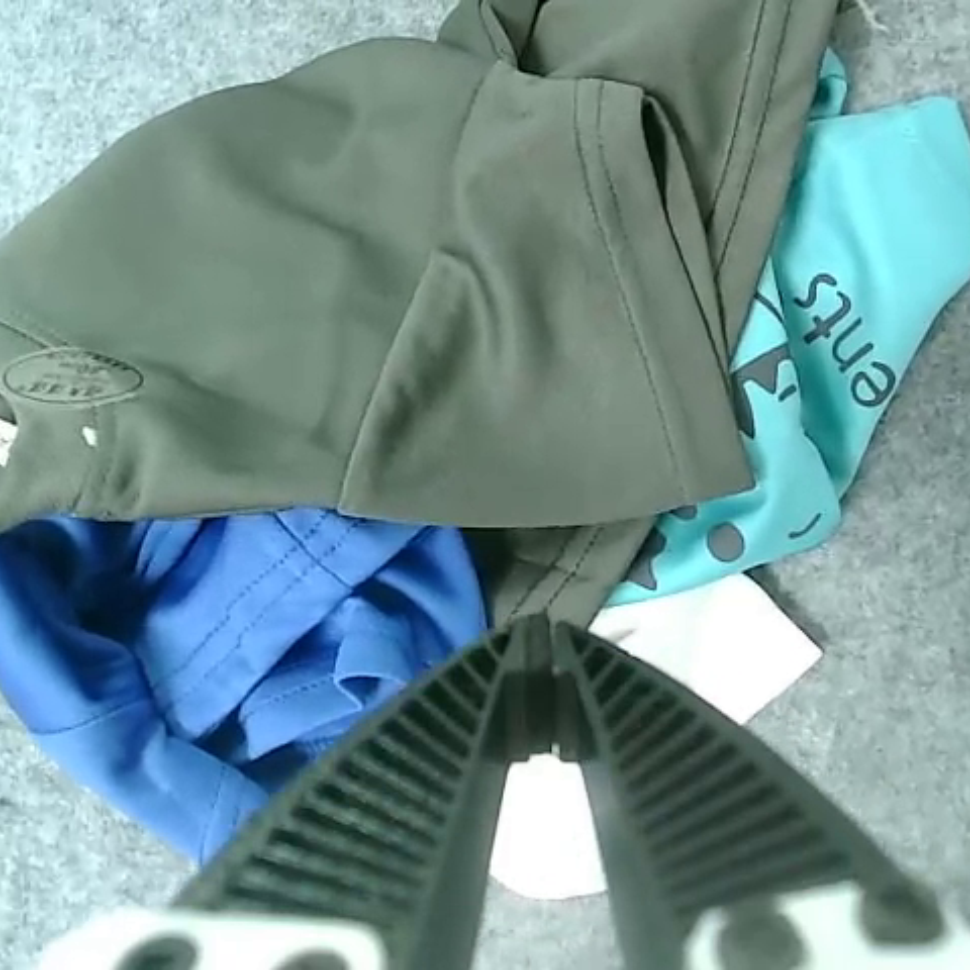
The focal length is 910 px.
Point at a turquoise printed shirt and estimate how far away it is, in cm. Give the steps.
Location: (871, 265)
Endpoints: (739, 573), (927, 100)
Size in the image = √((927 - 739)² + (573 - 100)²) = 509 px
True size ≈ 14.3 cm
Depth = focal length · true size / size in the image = 910 · 14.3 / 509 = 25.6 cm
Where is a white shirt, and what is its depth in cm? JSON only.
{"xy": [710, 647], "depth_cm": 25.9}
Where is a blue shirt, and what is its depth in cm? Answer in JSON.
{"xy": [207, 647], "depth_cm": 22.8}
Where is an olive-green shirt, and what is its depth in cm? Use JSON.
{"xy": [368, 304], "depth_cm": 24.4}
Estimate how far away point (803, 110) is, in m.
0.24
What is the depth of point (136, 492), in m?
0.21
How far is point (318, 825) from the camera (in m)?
0.09
